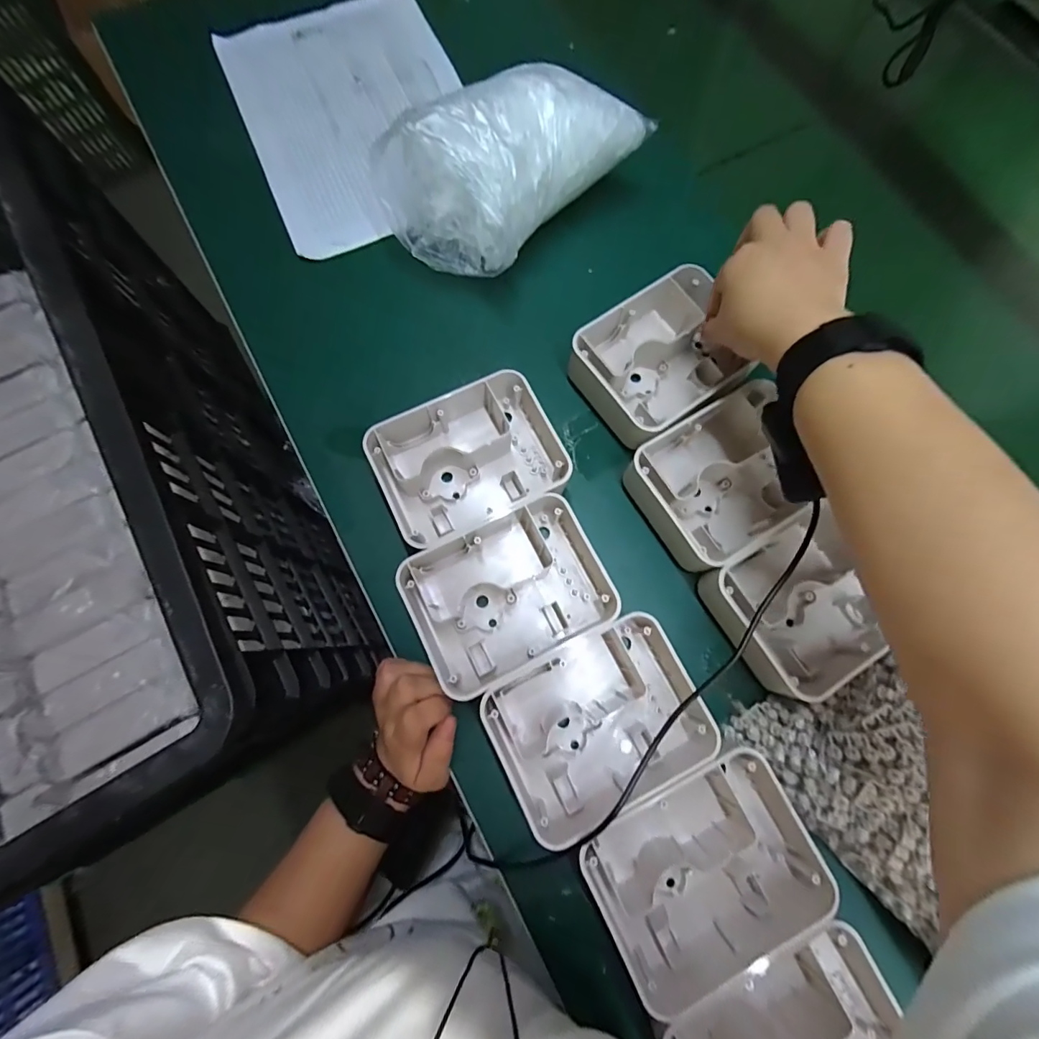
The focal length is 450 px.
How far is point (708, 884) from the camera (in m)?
0.261
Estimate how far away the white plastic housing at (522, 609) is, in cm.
31.6
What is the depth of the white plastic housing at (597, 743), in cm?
29.8
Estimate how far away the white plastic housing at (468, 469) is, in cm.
34.1
